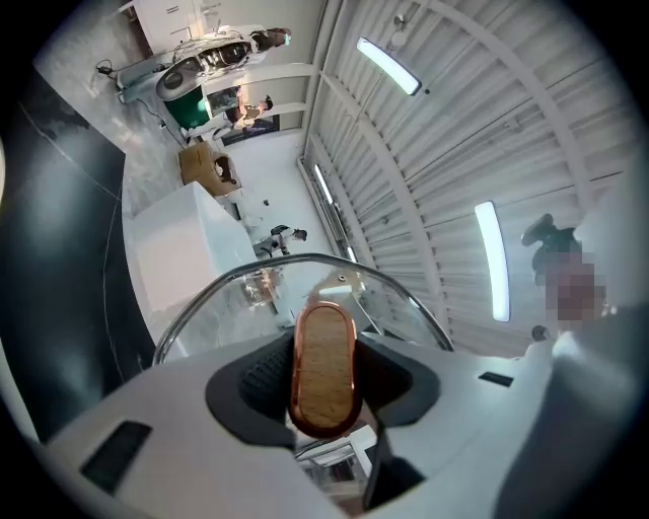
1. Looking at this photo, what's the depth of the spot at pixel x=350, y=139?
About 8.5 feet.
2. What's the camera's distance to the spot at pixel x=268, y=198?
About 14.3 feet.
3. What distance is there between the spot at pixel x=350, y=139 and the spot at pixel x=450, y=189?
About 7.2 feet.
4. closer to camera: the spot at pixel x=450, y=189 or the spot at pixel x=397, y=218?
The spot at pixel x=450, y=189.
5. Is the spot at pixel x=362, y=137 located more distant from the camera compared to the spot at pixel x=437, y=193?
Yep.
6. For this image, determine the depth of the spot at pixel x=383, y=256.
About 10.7 feet.
7. The spot at pixel x=437, y=193 from the spot at pixel x=268, y=198, distance?
About 14.1 feet.
